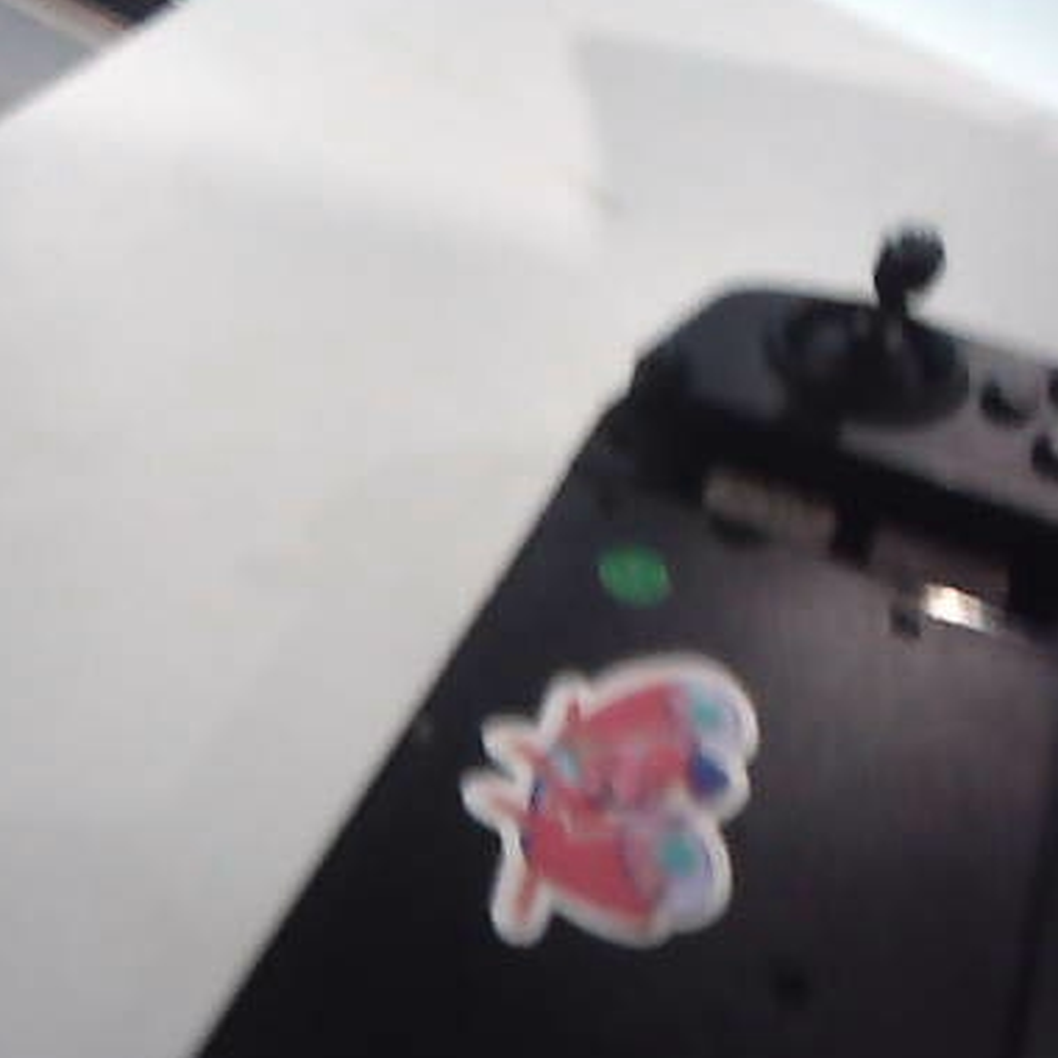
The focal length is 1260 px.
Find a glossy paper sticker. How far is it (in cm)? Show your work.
Pixel: (611, 792)
Edges: (466, 800), (744, 800)
Size in the image = 744 − 466 = 278 px
Real size ≈ 3.7 cm
Distance = focal length × real size ÷ size in the image = 1260 × 3.7 ÷ 278 = 16.8 cm
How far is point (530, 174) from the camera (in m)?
0.299
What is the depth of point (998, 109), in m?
0.369
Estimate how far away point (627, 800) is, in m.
0.162
